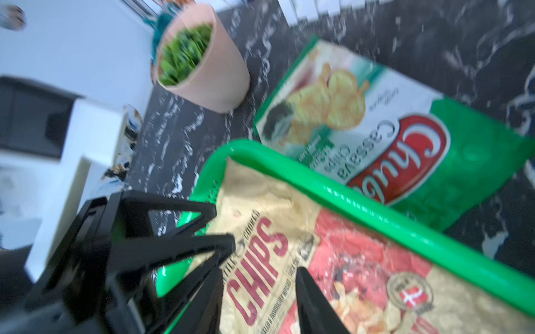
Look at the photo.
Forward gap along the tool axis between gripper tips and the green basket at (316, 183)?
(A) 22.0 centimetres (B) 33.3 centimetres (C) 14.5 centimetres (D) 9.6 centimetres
D

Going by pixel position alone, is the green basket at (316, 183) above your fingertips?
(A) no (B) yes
B

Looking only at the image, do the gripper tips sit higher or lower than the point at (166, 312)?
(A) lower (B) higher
B

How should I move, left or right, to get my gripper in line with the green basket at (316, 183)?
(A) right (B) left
A

